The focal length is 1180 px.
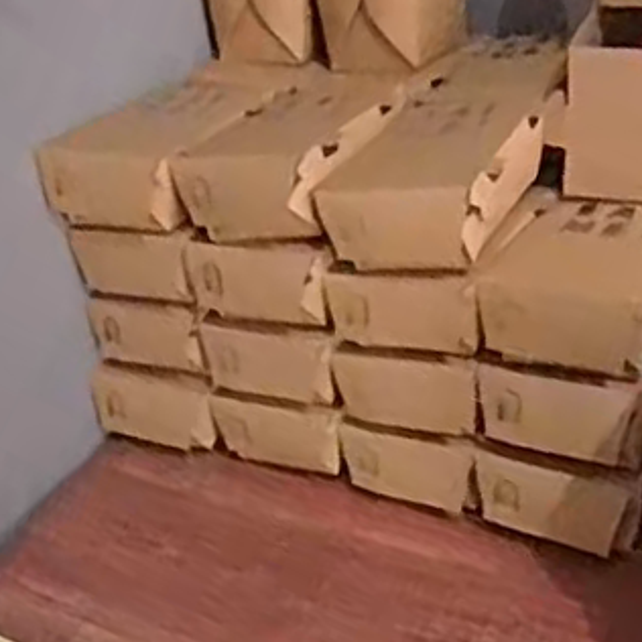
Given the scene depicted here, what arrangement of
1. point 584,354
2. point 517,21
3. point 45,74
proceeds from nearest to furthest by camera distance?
point 584,354 → point 45,74 → point 517,21

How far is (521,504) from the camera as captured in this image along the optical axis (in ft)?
2.189

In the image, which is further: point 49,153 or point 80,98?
point 80,98

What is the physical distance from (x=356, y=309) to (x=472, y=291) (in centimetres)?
7.3

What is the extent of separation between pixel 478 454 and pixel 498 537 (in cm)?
5.3

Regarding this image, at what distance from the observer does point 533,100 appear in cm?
71.4

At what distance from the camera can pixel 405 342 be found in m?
0.671

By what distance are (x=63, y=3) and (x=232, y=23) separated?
5.03 inches

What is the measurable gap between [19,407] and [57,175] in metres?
0.156

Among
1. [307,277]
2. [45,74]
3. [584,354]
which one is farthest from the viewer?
[45,74]

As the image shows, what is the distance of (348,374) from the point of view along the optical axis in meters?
0.706

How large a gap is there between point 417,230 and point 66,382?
0.277m

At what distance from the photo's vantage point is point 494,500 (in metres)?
0.676

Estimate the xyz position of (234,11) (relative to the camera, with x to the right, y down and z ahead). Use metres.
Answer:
(-0.061, -0.217, 0.832)

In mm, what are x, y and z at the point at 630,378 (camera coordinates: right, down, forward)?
(159, 30, 618)

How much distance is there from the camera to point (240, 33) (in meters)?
0.840

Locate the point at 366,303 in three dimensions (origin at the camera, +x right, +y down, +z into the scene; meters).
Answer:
(0.026, -0.010, 0.672)

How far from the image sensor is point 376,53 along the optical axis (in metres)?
0.812

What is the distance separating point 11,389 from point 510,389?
0.318 m

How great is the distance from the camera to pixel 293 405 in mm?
735

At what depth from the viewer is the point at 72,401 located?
2.548 feet

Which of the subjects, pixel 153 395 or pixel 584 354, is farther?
pixel 153 395

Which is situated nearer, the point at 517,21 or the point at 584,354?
the point at 584,354
